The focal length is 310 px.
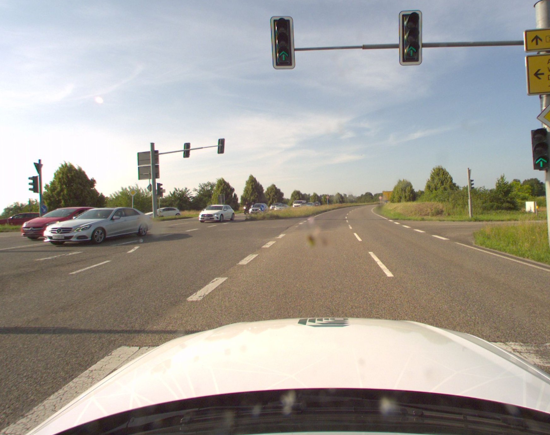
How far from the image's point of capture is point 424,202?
3141 centimetres

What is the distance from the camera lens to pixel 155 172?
31.2m

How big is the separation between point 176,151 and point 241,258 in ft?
78.1

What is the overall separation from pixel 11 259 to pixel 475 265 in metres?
12.6

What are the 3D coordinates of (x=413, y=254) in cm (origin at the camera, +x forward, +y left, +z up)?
(845, -403, -107)

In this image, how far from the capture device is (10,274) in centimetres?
789

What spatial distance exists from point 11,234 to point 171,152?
13.5 metres

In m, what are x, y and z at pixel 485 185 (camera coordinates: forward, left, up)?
(28.31, -21.55, 3.14)

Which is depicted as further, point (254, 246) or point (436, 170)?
point (436, 170)

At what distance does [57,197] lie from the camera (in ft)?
137

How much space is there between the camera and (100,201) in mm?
44821

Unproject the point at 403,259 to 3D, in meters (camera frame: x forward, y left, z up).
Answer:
(7.82, -3.44, -1.11)

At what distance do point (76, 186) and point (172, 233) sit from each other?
31250mm

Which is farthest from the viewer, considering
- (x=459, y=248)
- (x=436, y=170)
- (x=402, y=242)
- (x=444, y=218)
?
(x=436, y=170)

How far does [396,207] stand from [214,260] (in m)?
35.1

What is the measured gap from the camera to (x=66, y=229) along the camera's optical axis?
44.4 feet

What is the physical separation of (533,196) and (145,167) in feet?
250

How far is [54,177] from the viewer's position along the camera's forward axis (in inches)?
1682

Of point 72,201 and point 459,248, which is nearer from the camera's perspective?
point 459,248

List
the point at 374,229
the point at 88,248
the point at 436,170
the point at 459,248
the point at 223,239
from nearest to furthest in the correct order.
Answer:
the point at 459,248 → the point at 88,248 → the point at 223,239 → the point at 374,229 → the point at 436,170

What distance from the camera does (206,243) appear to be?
12488mm

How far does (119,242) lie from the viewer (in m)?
13.7

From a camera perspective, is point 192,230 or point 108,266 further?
point 192,230
